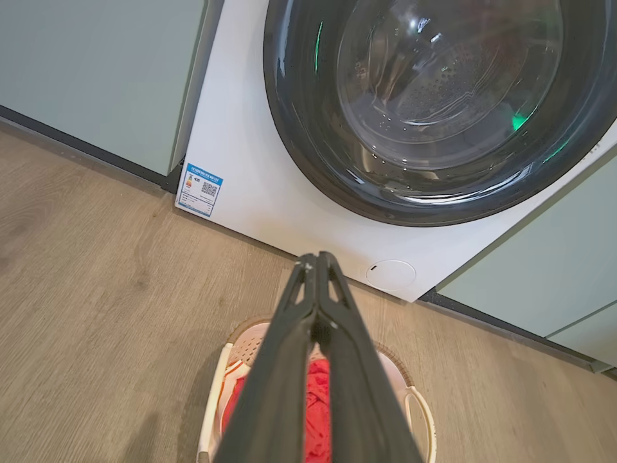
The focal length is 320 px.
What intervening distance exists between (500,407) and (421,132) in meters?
0.702

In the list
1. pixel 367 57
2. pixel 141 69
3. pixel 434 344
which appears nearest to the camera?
pixel 367 57

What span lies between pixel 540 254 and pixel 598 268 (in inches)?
6.37

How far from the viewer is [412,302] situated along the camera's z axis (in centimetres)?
84.7

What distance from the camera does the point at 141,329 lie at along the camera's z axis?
1.670 feet

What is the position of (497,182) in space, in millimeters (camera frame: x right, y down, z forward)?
(308, -80, 492)

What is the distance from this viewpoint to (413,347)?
0.744 meters

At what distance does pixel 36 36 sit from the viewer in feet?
1.523

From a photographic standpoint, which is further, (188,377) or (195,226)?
(195,226)

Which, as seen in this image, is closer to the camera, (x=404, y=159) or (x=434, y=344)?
(x=404, y=159)

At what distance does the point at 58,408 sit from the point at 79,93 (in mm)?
473

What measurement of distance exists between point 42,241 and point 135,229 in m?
0.143

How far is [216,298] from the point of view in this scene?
602 mm

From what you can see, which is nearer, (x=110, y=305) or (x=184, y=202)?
(x=110, y=305)

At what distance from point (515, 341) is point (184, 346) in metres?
0.948

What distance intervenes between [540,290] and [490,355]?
236 mm

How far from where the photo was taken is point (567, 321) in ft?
2.682

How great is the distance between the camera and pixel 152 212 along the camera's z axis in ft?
2.185

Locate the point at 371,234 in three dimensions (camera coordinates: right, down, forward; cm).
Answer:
(12.9, 0.6, 64.0)

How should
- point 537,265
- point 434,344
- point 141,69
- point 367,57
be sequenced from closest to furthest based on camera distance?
point 367,57 < point 141,69 < point 537,265 < point 434,344

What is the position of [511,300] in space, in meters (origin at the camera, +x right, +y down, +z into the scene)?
(0.519, 0.177, 0.772)

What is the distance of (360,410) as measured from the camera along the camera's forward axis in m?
0.059

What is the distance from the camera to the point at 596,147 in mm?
464
